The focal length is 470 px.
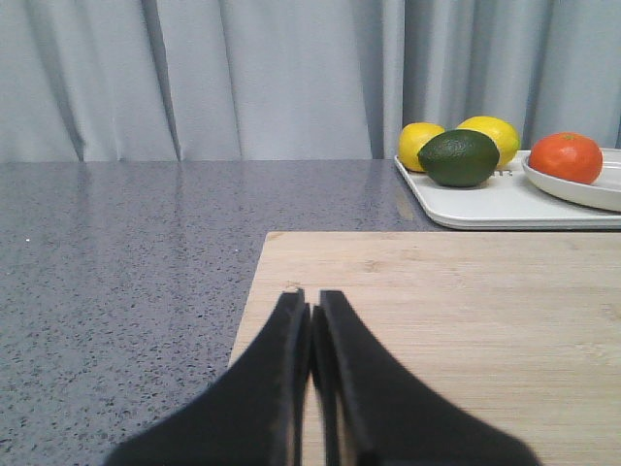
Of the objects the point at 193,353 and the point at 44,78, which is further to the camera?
the point at 44,78

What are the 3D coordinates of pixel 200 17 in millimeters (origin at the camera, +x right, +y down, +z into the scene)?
(-144, -251, 622)

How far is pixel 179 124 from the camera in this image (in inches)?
26.50

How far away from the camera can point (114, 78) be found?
0.647m

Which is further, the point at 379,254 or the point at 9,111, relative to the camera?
the point at 9,111

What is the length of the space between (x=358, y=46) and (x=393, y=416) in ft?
2.092

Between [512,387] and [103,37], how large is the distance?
2.065 ft

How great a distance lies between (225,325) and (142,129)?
467 millimetres

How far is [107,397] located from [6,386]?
55mm

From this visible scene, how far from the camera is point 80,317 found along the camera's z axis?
30.3 centimetres

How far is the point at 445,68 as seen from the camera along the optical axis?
676 millimetres

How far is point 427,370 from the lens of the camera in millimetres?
227

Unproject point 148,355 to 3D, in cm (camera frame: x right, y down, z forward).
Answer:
(-9.0, 8.0, 26.5)

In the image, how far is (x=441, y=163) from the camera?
1.727ft

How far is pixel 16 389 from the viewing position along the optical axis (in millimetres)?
241

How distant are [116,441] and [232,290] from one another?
0.135 meters

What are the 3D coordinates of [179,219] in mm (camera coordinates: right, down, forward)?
(-130, 8, 467)

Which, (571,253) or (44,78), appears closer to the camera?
(571,253)

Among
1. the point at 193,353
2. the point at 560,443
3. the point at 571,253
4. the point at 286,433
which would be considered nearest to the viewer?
the point at 286,433

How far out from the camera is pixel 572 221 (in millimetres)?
424

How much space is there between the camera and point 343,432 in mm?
74

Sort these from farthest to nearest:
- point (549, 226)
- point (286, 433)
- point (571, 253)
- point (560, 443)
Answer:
1. point (549, 226)
2. point (571, 253)
3. point (560, 443)
4. point (286, 433)

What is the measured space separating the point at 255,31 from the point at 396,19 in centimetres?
18.7
